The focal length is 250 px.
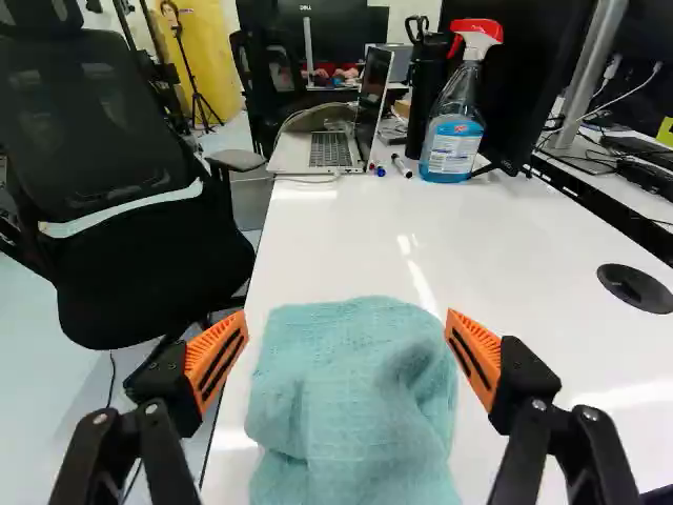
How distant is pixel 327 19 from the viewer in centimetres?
120.0

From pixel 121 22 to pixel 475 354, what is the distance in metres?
2.619

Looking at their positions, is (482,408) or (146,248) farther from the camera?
(146,248)

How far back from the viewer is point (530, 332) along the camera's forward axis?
10.47 inches

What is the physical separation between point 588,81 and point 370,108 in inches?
15.74

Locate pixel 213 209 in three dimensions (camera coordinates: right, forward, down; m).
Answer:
(-0.421, 0.806, -0.171)

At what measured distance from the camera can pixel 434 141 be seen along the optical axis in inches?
19.78

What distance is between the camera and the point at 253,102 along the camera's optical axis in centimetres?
112.7

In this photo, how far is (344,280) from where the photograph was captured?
0.321 m

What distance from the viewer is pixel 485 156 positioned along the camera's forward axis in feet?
1.808

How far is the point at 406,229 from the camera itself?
41.0 centimetres

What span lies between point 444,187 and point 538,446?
519 millimetres

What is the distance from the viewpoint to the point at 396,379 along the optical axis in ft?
0.589

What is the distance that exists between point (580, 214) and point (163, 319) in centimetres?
94.5

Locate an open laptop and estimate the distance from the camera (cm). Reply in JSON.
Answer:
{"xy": [331, 149], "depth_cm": 66.2}

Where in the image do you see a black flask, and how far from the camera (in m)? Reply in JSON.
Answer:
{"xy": [424, 80], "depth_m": 0.533}

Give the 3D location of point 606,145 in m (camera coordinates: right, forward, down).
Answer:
(0.727, 0.676, -0.327)

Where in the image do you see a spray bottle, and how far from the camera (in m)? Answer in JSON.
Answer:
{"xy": [453, 136], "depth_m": 0.486}

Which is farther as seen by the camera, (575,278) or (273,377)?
(575,278)

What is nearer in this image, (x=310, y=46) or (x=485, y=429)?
(x=485, y=429)
